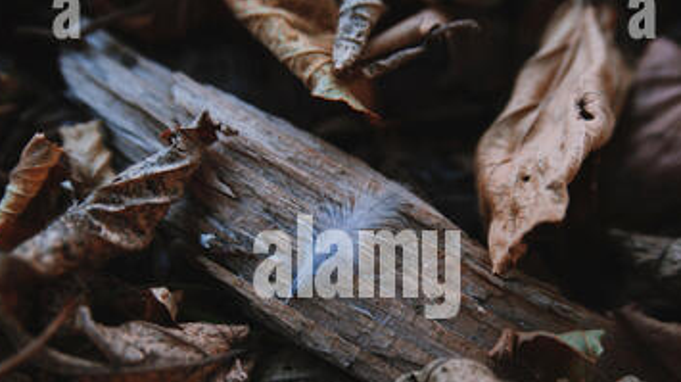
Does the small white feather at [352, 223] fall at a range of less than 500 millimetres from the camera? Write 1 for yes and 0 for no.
1

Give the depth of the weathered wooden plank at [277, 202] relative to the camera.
Maybe 21 centimetres.

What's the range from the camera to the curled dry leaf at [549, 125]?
22 centimetres or so.

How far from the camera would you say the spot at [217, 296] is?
Looks like 22 centimetres.

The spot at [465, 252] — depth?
Depth: 21 centimetres.

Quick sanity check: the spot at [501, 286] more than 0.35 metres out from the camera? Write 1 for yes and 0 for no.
0

